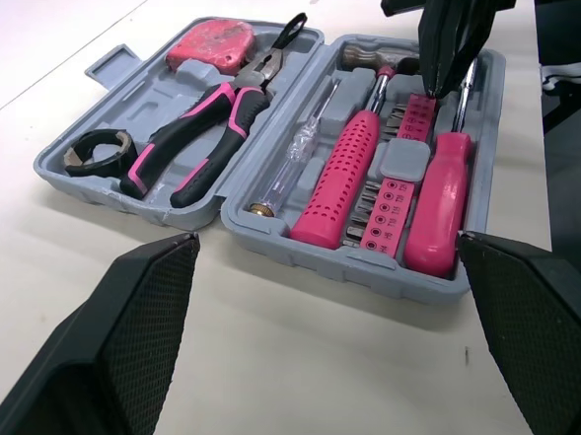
Q1. How much distance separates the camera from the surface at <246, 236>? Report lengths in inches. Tell me briefly.
A1. Somewhere near 7.2 inches.

Q2. quick check: the bit holder seen at <395, 197> or the surface at <532, 96> closer to cam? Tell me briefly.
A2. Going with the bit holder seen at <395, 197>.

Q3. The screwdriver seen at <439, 197> is how far from the bit holder seen at <395, 197>? Report lengths in inches. Tell me briefly.
A3. Just about 0.8 inches.

Q4. What's the camera depth reading for the screwdriver seen at <439, 197>? Report lengths in inches. Tell me briefly.
A4. 7.2 inches, roughly.

Q5. If you measured straight from the surface at <417, 394> to the surface at <544, 239> with a ruler, what would you get? Report lengths in inches. Tell me briefly.
A5. My estimate is 4.1 inches.

Q6. Less than 6.5 inches from the camera: is that where the surface at <243, 156> is? Yes or no?
A6. no

Q7. The surface at <290, 107> is further than the surface at <544, 239> by how much? Report lengths in inches. Tell me briefly.
A7. Looks like 2.3 inches.

Q8. Okay, the surface at <417, 394> versus the surface at <348, 66>: which one's closer to the camera? Tell me briefly.
A8. The surface at <417, 394> is closer.

